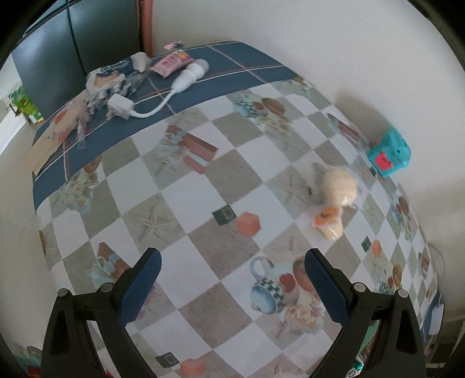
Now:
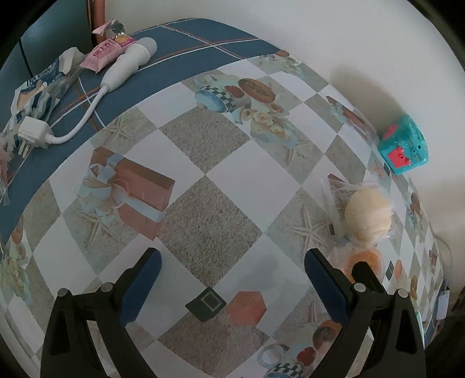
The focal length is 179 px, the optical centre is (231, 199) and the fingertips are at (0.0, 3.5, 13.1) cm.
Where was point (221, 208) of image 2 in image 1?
[242, 165]
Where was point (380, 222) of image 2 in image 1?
[344, 188]
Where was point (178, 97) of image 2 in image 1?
[223, 104]
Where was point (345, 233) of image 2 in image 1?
[320, 197]
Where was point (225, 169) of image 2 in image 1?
[247, 147]
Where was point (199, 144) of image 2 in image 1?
[233, 133]
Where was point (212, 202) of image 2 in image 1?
[237, 161]
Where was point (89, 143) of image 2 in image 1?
[164, 121]
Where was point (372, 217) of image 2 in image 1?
[337, 183]
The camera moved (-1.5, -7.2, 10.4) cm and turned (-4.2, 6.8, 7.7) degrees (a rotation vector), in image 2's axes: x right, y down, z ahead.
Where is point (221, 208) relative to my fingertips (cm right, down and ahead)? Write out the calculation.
Match in image 1: (242, 165)
Lens distortion: small
Without the rotation = (242, 165) rotated by (4.2, -6.8, -7.7) degrees = (215, 151)
Disparity in y = 151 - 208 = -57 px
Pixels from centre = 151 - 199 = -48 px
Depth = (focal length × move down - pixels from centre × move ahead) / disparity = (179 × (-7.2) - (-48) × 10.4) / (-57) = (-1288.8 - (-499.2)) / (-57) = -789.6 / (-57) = 13.9 cm
Right of the camera = (x - centre x) × depth / focal length = (221 - 231) × 13.9 / 179 = -0.8 cm
Down from the camera = (y - centre y) × depth / focal length = (208 - 199) × 13.9 / 179 = 0.7 cm
From the fingertips = (right, down, depth) - fingertips = (-0.8, 0.7, 13.9) - (0.0, 3.5, 13.1) = (-0.8, -2.8, 0.8) cm
Between the fingers? no
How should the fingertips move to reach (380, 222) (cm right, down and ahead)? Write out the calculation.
Match in image 1: (344, 188)
Lens distortion: too large to triangulate
Depth by eye ≈ 12.5 cm
Right of the camera ≈ 14.2 cm
Down from the camera ≈ 2.1 cm
From the fingertips = (right, down, depth) - fingertips = (14.2, 2.1, 12.5) - (0.0, 3.5, 13.1) = (14.2, -1.4, -0.6) cm
Between the fingers? no
